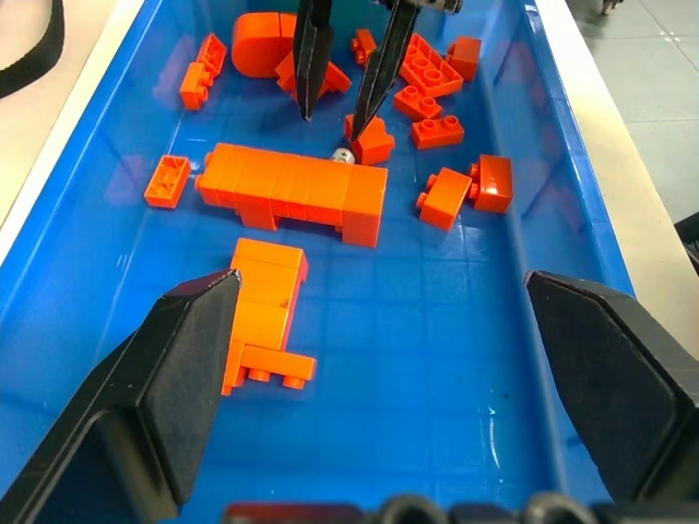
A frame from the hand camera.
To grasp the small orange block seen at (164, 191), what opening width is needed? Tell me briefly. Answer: Maybe 18 mm.
